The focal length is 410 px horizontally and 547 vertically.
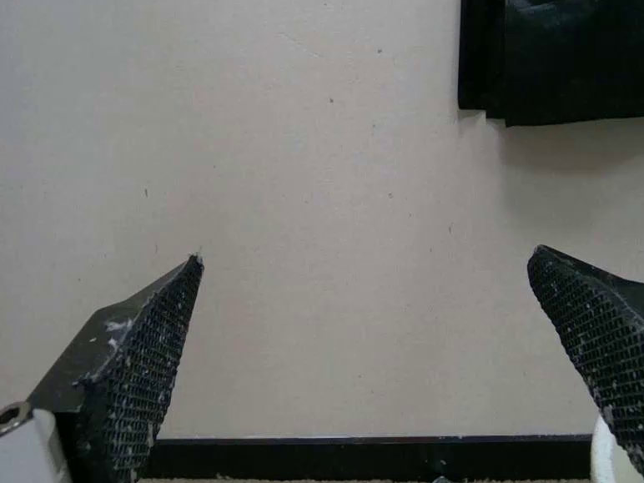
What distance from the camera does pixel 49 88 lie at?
53.9cm

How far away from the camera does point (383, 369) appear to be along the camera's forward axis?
22.99 inches

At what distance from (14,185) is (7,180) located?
0.01 metres

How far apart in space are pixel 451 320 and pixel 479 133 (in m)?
0.19

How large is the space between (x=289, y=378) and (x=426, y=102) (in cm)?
34.8

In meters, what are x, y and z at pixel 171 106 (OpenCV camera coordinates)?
(-0.193, -0.131, 0.526)

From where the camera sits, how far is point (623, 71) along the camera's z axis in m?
0.39

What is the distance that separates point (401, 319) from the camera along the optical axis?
563mm

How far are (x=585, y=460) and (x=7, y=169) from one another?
874 millimetres

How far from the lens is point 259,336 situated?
59.2 centimetres

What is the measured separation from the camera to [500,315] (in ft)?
1.79

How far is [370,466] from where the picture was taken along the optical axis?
2.034 ft

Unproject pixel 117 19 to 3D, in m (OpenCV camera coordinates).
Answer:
(-0.256, -0.208, 0.508)

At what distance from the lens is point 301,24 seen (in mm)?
484

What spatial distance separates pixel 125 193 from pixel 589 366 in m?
0.57

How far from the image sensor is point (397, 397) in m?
0.59

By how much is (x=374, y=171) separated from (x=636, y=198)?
12.86 inches

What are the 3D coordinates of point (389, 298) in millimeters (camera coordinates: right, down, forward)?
(92, 58, 556)
